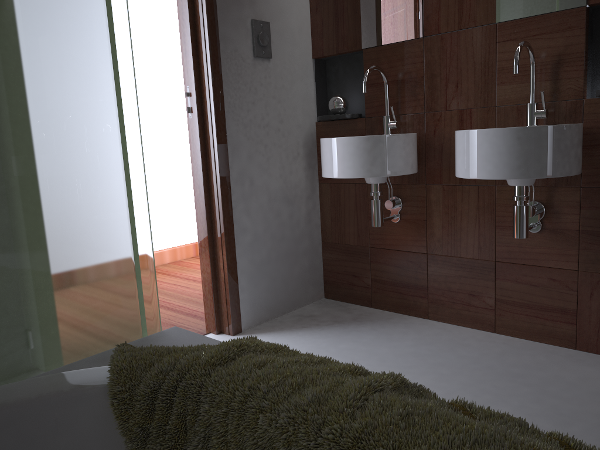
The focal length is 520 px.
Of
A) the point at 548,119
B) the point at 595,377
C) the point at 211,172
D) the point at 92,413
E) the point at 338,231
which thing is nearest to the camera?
the point at 92,413

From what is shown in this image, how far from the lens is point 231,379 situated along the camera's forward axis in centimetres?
79

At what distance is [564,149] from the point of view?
5.44 ft

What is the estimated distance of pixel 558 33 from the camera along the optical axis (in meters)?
1.89

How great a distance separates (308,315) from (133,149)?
1.64 meters

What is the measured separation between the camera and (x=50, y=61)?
0.99 m

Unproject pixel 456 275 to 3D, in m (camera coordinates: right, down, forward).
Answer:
(0.69, 0.22, 2.31)

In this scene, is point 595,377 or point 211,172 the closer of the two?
point 595,377

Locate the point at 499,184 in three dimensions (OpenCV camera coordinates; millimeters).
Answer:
(812, -166, 2114)

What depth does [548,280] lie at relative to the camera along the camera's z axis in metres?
2.05

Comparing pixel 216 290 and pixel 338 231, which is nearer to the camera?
pixel 216 290

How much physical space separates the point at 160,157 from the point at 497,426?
3.51 meters

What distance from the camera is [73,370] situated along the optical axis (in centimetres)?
101

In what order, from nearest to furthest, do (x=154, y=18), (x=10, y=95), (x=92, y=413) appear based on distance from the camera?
(x=92, y=413) → (x=10, y=95) → (x=154, y=18)

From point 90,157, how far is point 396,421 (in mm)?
783

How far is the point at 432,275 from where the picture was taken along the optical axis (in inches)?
94.0

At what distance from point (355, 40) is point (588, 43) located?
1000 mm

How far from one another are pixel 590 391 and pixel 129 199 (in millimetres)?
1565

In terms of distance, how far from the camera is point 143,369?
0.85 metres

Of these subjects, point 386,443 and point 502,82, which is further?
point 502,82

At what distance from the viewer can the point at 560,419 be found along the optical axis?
5.08 feet

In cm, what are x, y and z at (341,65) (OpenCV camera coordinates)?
(21, -82, 268)

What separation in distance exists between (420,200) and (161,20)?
2.51 m
